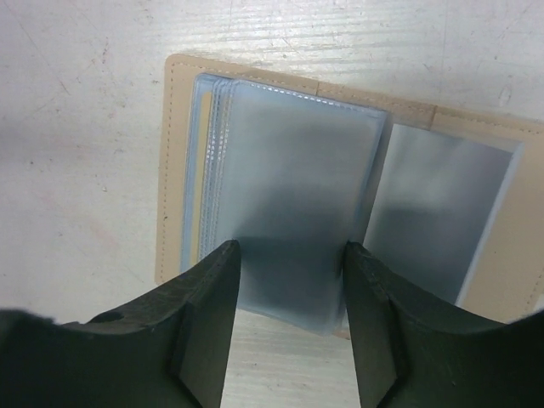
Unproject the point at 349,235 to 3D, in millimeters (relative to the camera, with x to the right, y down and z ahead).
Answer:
(31, 12, 143)

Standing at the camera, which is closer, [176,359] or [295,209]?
[176,359]

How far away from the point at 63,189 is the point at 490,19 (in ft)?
0.616

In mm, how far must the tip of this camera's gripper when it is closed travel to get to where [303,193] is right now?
23

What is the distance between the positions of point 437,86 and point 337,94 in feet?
0.119

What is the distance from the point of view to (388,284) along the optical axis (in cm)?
9.5

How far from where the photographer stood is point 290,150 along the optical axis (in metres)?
0.140

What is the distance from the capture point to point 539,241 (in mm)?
135

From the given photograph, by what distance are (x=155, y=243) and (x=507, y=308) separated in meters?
0.156

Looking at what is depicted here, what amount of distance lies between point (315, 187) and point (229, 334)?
0.199ft

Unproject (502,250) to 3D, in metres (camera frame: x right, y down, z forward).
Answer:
(0.092, 0.018, 0.139)

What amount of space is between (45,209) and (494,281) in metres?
0.203

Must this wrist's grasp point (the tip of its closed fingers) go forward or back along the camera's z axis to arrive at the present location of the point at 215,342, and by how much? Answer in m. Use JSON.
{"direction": "back", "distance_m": 0.048}

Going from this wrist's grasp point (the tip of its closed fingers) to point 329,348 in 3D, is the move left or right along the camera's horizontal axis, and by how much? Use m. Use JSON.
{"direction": "right", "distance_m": 0.019}

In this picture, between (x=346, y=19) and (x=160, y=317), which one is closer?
(x=160, y=317)

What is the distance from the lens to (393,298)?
8.5 centimetres

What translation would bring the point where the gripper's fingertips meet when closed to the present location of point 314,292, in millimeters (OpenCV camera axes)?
(10, 19, 3)

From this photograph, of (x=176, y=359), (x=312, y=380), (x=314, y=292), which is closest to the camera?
(x=176, y=359)

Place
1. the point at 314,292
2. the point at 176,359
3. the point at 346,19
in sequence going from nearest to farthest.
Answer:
the point at 176,359 → the point at 346,19 → the point at 314,292

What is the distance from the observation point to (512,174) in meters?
0.130

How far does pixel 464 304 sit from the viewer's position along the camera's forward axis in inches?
5.85

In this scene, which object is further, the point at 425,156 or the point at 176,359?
the point at 425,156

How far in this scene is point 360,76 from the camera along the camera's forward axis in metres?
0.133

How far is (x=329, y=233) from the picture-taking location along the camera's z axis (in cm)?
14.4

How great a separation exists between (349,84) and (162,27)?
0.075 m

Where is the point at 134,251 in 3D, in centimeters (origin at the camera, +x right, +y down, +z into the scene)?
(-6.4, 2.2, 17.7)

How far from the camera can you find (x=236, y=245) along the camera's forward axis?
0.140 meters
